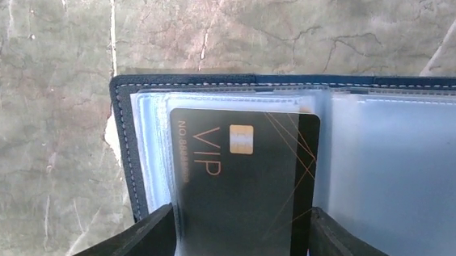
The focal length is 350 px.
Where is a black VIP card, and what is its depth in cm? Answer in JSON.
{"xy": [244, 153], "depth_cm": 13.3}
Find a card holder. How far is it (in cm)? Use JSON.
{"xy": [425, 197], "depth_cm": 12.8}
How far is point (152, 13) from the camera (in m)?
0.132
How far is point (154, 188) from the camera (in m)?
0.150
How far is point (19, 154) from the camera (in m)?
0.159
